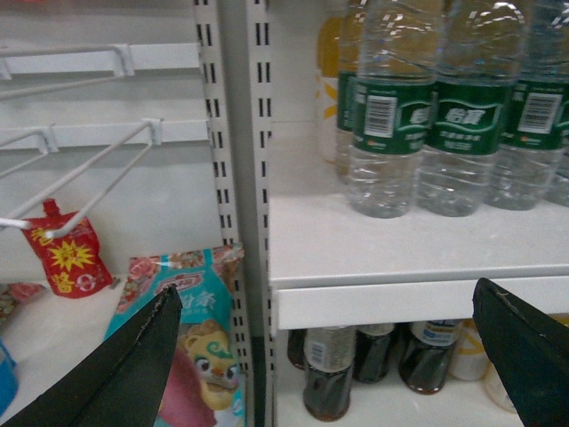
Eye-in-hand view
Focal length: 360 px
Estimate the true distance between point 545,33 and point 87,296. 683 millimetres
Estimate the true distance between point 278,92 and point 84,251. 393 millimetres
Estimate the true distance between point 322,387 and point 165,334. 391 millimetres
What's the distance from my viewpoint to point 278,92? 522 millimetres
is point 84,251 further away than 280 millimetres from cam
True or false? True
